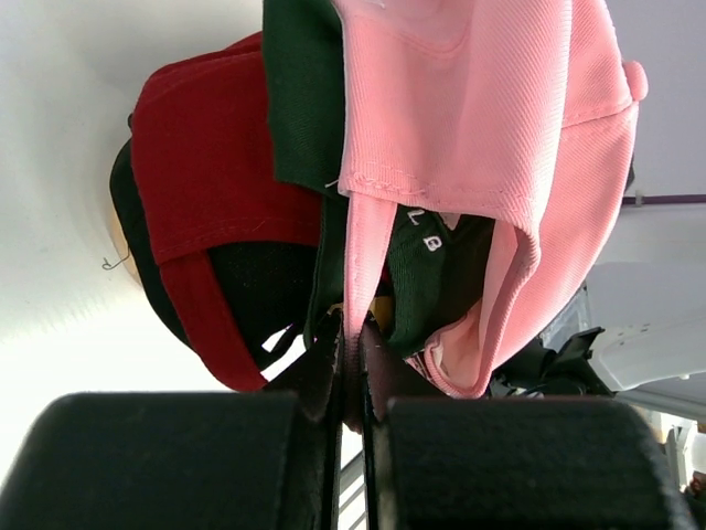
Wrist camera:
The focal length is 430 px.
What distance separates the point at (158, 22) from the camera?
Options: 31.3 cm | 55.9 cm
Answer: 31.3 cm
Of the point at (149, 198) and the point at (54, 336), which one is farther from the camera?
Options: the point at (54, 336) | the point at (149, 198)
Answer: the point at (54, 336)
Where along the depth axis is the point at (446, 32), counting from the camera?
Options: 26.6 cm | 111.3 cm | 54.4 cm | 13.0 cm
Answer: 13.0 cm
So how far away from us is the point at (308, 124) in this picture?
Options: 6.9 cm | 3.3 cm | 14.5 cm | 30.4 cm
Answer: 14.5 cm
